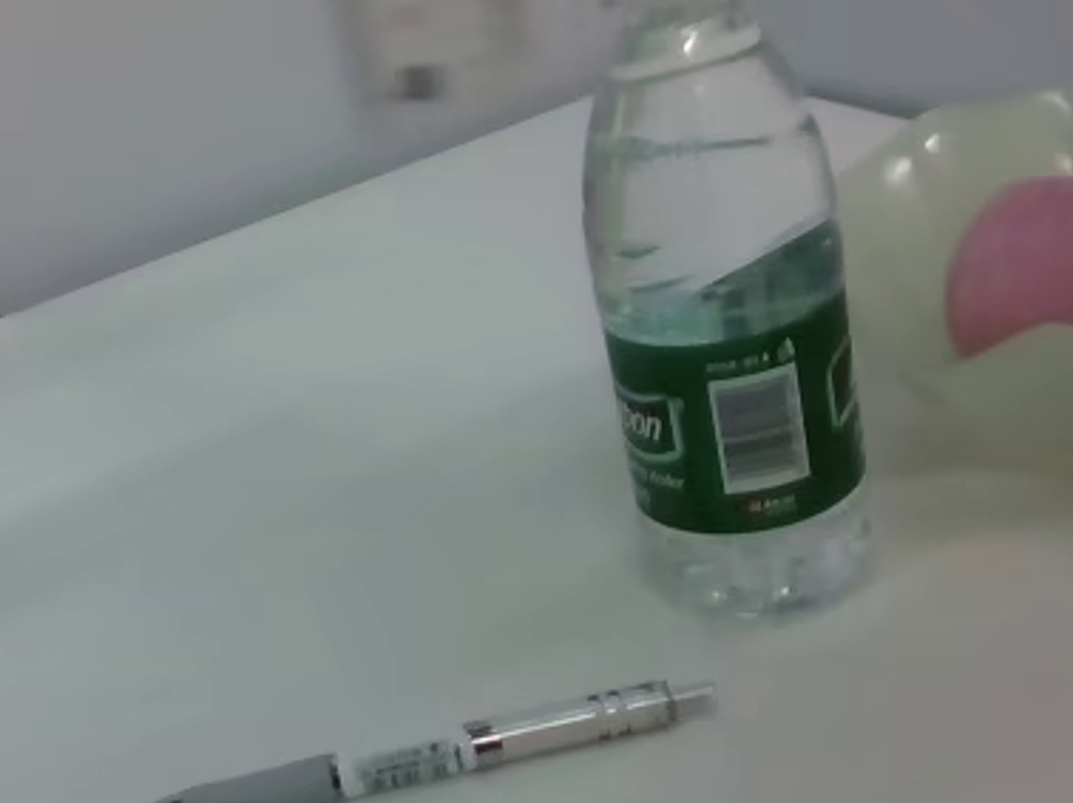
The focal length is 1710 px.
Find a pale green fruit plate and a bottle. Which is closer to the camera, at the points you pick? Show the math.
Pale green fruit plate: at (1057, 398), depth ≈ 43.3 cm
Bottle: at (711, 183), depth ≈ 39.3 cm
Comparison: 39.3 < 43.3
Closer: bottle
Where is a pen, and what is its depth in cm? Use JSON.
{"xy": [503, 739], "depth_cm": 41.9}
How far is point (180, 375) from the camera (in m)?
0.71
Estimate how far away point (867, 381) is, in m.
0.55
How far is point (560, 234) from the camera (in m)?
0.74
